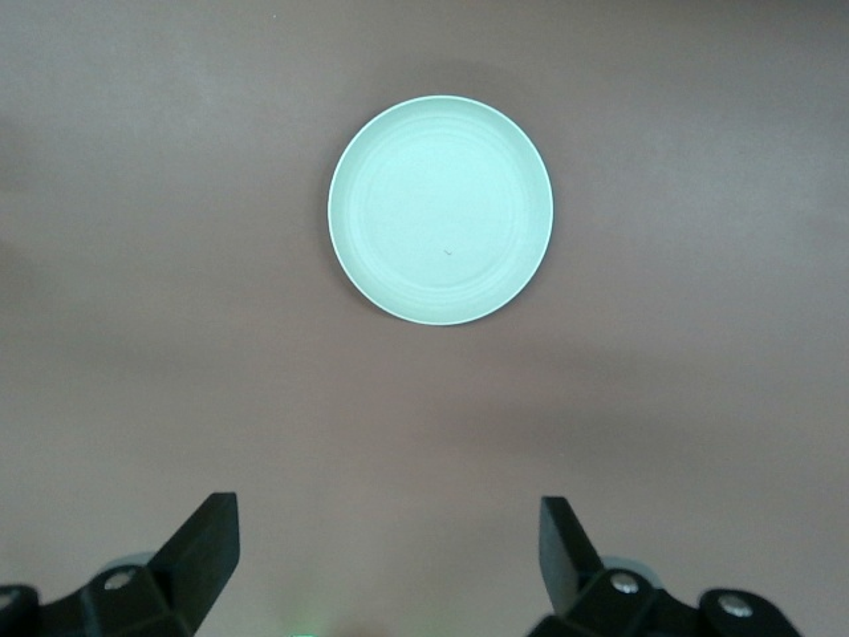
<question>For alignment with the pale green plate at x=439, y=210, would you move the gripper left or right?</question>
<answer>right</answer>
